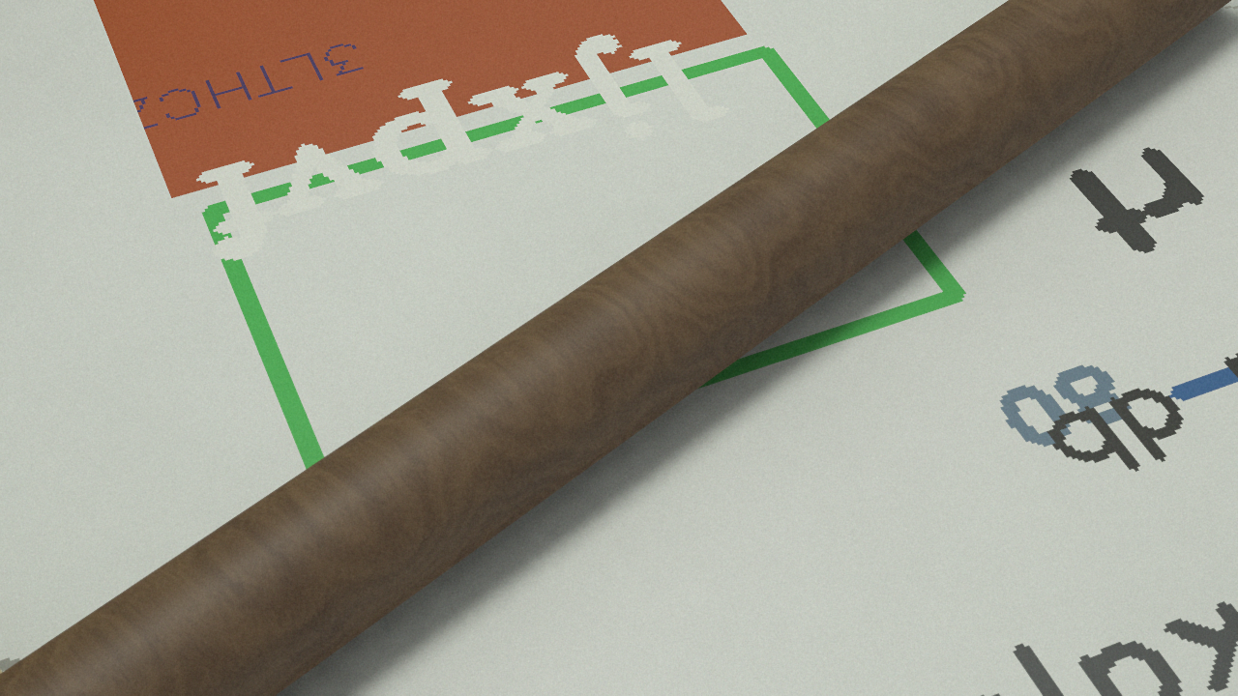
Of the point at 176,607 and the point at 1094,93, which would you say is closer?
the point at 176,607

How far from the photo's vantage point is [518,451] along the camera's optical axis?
0.298 meters

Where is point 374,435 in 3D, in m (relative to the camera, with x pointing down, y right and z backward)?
(0.013, -0.036, -0.296)

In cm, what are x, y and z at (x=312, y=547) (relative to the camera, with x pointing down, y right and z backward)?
(2.8, -4.3, -28.2)

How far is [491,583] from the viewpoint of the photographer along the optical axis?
0.307 m

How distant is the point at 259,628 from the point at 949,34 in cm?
19.8

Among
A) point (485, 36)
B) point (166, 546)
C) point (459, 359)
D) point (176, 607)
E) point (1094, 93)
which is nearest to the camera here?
point (176, 607)

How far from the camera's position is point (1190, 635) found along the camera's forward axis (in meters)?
0.296

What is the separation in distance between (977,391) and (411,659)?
104mm

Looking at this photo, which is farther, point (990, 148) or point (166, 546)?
point (990, 148)

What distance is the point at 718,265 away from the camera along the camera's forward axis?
1.048 ft

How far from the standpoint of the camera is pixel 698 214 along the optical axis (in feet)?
1.078

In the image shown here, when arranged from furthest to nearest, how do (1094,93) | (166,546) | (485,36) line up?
(485,36) > (1094,93) > (166,546)

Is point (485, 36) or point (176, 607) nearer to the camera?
point (176, 607)

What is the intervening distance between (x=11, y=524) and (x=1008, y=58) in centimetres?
18.8

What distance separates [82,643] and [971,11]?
0.225 meters

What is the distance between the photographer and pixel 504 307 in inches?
13.74

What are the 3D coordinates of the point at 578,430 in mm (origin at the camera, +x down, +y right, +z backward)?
(13, -6, -304)

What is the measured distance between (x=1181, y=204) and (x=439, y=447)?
151 mm

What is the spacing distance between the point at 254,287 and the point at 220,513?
0.052 metres

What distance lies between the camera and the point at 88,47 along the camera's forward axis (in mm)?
406

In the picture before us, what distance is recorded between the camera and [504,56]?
1.310 feet

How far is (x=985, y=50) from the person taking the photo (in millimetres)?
354
